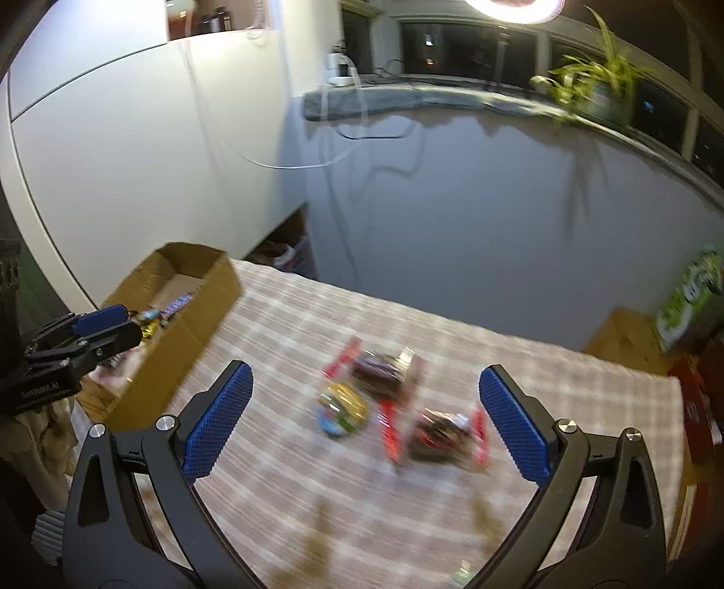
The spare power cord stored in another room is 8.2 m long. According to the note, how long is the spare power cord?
The spare power cord is 8.2 m long.
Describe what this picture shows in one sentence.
A gripper with blue pads reaches over a table where several shiny wrapped items lie, with an open box on the left and a wall with dark windows and a plant behind.
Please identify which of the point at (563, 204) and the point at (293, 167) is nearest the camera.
point at (563, 204)
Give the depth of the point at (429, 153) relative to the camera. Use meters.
0.56
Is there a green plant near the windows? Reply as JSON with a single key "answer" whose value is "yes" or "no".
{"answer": "yes"}
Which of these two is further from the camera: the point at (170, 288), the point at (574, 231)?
point at (574, 231)
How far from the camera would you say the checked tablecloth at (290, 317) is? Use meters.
0.31
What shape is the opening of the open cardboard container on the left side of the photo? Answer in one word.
Rectangular
